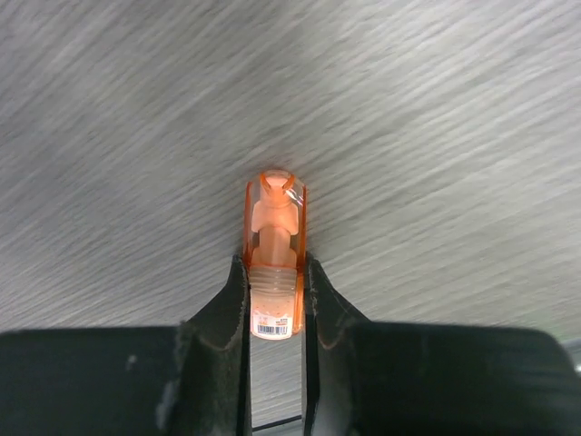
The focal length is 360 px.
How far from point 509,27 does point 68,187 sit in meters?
0.150

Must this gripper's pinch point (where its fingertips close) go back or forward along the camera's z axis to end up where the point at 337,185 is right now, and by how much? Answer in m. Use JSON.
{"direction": "back", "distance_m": 0.022}

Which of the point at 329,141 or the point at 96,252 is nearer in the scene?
the point at 329,141

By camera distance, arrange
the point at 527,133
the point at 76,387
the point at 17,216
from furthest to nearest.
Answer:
the point at 17,216
the point at 527,133
the point at 76,387

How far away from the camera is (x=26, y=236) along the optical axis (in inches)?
5.66

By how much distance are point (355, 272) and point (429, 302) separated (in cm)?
4.3

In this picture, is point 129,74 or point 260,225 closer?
point 129,74

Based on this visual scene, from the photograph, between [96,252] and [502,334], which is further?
[96,252]

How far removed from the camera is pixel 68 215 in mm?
137

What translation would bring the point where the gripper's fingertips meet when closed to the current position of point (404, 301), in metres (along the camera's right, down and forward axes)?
(0.057, 0.020, 0.018)

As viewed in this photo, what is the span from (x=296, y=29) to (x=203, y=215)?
0.239 ft

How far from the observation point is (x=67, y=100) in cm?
10.9

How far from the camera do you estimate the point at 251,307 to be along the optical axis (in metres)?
0.091

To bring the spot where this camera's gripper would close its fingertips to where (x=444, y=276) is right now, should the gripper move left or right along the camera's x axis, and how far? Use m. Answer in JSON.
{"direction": "right", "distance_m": 0.071}

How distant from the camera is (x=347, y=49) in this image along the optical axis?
99 mm

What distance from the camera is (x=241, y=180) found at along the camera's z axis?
12.6cm

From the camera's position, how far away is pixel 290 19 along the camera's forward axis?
0.095 meters

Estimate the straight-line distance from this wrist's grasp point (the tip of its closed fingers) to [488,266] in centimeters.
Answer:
8.9

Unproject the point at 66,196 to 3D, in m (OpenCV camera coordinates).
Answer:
(-0.083, -0.009, 0.131)

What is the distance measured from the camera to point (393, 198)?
0.131 metres

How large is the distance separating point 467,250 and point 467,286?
0.078 ft

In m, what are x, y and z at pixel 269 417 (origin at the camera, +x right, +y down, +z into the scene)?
(-0.015, 0.136, 0.244)

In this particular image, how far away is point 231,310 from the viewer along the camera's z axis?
0.293ft

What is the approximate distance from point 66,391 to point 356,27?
100 mm

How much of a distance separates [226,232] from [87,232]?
2.20 inches

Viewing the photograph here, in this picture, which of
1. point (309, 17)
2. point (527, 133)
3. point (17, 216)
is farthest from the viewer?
point (17, 216)

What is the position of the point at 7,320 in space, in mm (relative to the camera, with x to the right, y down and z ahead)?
(-144, 51, 179)
